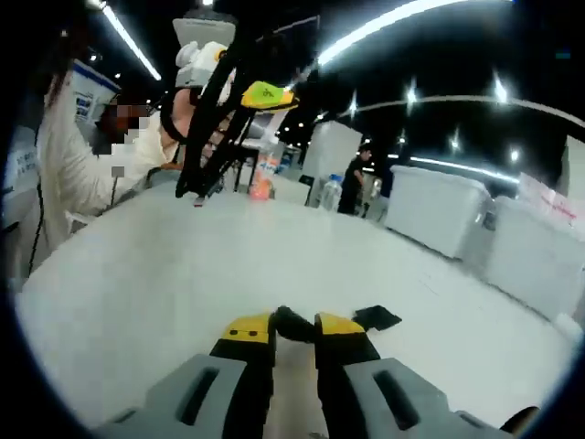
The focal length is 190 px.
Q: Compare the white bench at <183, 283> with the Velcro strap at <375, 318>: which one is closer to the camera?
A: the white bench
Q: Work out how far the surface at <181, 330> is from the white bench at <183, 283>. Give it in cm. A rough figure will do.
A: 5 centimetres
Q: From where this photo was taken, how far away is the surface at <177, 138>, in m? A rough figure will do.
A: 0.22 metres
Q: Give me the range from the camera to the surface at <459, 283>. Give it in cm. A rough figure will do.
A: 30 centimetres
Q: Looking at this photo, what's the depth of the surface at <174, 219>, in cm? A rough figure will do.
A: 25 centimetres
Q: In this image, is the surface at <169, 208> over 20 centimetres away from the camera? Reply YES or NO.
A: YES
